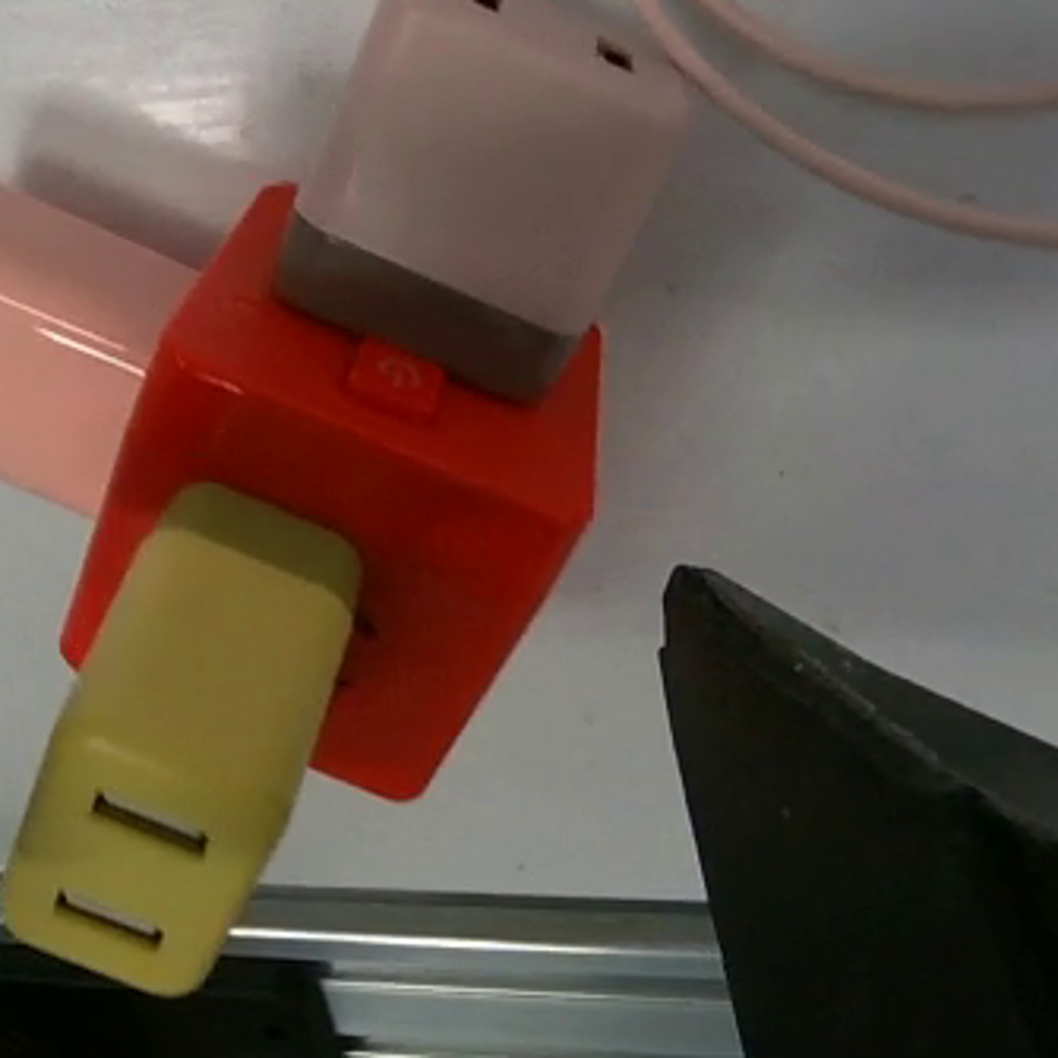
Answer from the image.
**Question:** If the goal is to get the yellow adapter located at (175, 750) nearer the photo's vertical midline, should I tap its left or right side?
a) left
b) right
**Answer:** a

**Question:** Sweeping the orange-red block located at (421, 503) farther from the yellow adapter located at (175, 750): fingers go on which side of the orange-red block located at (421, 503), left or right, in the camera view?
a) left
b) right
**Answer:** a

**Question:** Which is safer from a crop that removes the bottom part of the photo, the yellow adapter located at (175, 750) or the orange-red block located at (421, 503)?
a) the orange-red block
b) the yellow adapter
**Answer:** a

